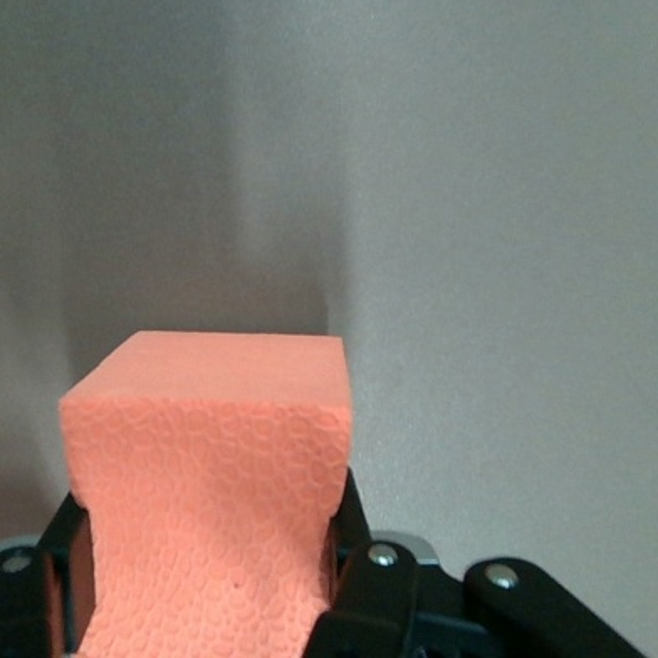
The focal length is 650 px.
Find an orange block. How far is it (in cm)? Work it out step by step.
Location: (208, 438)
Edges: (74, 495), (341, 495)
Size in pixels = 341 − 74 = 267 px
Actual size ≈ 5.4 cm
Distance = focal length × actual size ÷ size in pixels = 650 × 5.4 ÷ 267 = 13.1 cm
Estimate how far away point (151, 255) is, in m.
0.196
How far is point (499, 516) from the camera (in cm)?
20.5
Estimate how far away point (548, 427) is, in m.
0.204
